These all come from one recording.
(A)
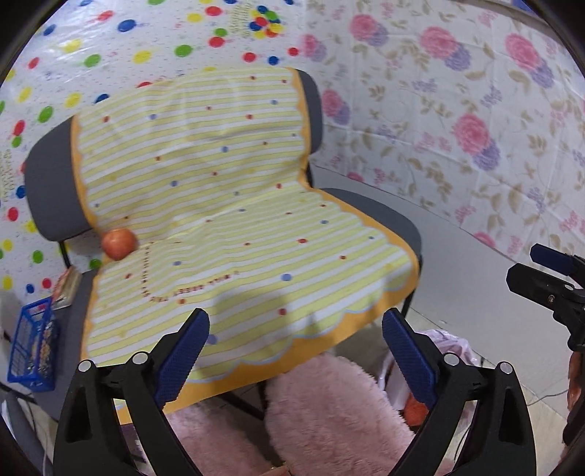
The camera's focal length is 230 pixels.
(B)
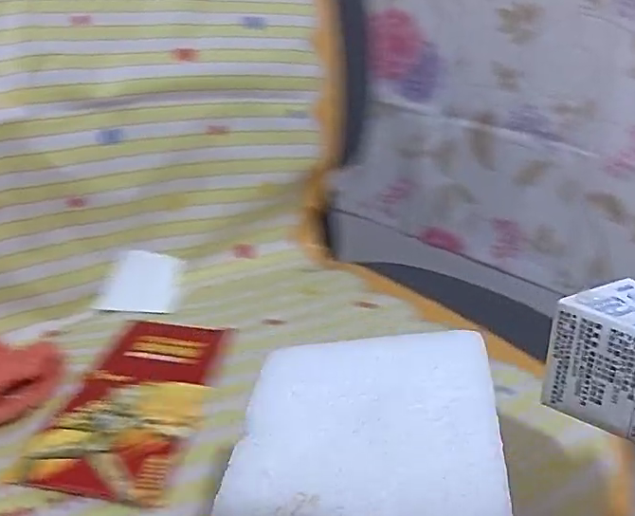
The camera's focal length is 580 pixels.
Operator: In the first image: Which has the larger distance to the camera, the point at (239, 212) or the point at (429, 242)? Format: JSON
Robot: {"estimate": "point at (429, 242)"}
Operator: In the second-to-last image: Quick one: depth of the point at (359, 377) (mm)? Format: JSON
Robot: {"estimate_mm": 254}
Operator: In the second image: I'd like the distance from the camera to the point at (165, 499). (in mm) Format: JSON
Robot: {"estimate_mm": 255}
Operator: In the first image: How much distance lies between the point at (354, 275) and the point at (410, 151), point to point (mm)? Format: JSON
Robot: {"estimate_mm": 483}
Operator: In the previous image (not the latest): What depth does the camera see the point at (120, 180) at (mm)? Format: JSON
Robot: {"estimate_mm": 351}
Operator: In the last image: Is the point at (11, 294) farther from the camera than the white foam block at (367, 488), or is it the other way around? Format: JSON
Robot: {"estimate": "point at (11, 294)"}
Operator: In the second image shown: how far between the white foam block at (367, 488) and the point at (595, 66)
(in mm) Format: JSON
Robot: {"estimate_mm": 643}
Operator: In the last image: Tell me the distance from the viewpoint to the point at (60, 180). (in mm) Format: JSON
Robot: {"estimate_mm": 445}
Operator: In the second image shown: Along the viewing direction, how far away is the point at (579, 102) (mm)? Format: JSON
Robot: {"estimate_mm": 630}
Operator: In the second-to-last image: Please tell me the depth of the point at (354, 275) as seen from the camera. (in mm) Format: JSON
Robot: {"estimate_mm": 329}
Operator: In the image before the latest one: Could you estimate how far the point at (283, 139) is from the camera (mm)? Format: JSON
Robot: {"estimate_mm": 517}
